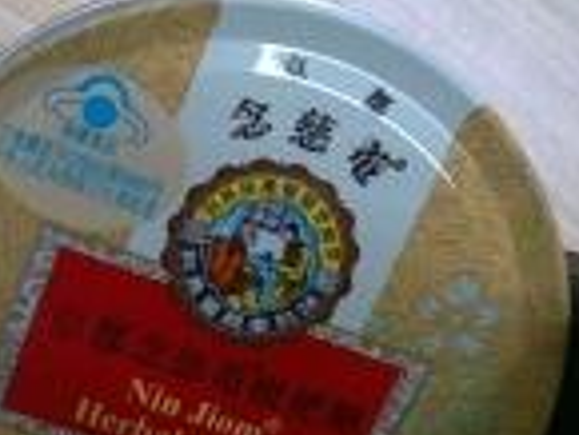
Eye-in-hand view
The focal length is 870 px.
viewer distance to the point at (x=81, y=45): 6.6 cm
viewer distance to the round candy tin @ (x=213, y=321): 7.2 cm
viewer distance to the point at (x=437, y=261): 7.6 cm
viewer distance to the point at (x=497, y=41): 19.4 cm
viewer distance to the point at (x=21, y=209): 6.8 cm
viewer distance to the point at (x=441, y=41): 19.2 cm
